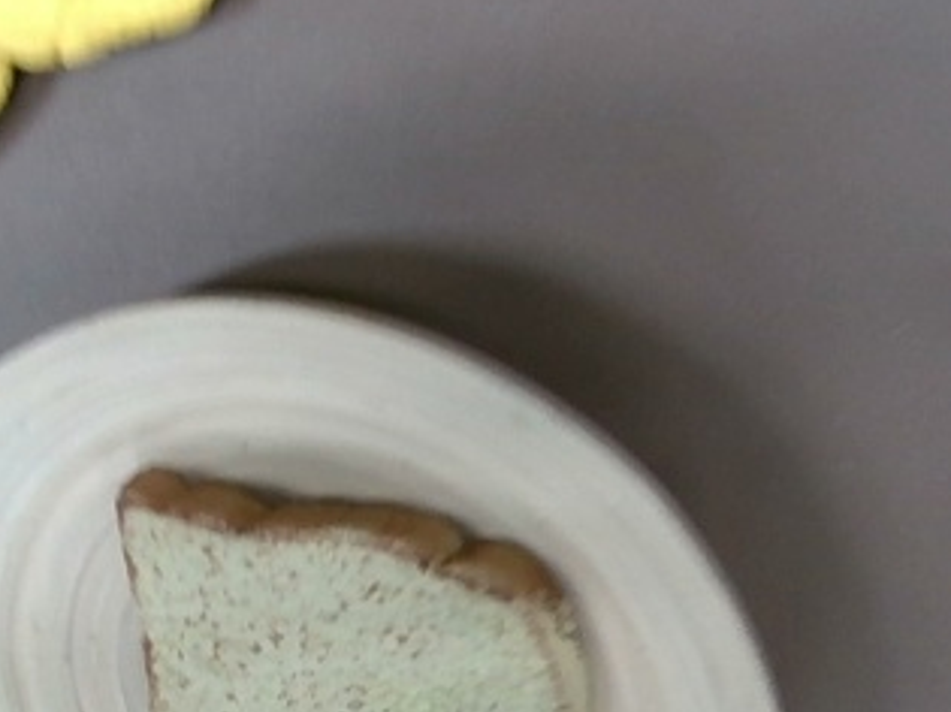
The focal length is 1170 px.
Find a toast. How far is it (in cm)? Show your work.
Pixel: (348, 662)
Edge pixels: (143, 630), (583, 691)
Size in pixels = √((583 − 143)² + (691 − 630)²) = 444 px
True size ≈ 13.6 cm
Depth = focal length × true size ÷ size in pixels = 1170 × 13.6 ÷ 444 = 35.8 cm
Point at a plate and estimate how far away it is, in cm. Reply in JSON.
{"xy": [1, 580], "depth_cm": 37.0}
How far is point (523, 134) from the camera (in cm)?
31.9
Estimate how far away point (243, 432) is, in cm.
33.8
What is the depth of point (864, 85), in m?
0.293
